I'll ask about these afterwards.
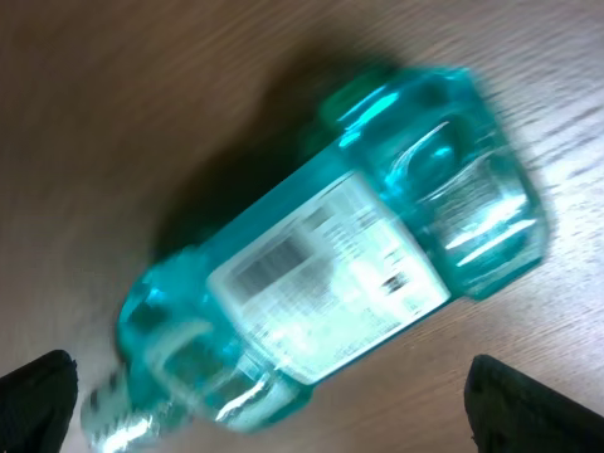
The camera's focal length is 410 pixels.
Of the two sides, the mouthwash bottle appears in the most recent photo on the right.
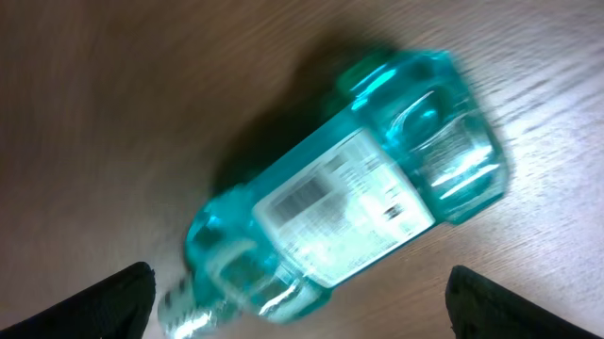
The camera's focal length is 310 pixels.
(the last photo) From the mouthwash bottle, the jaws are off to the left as seen in the photo.
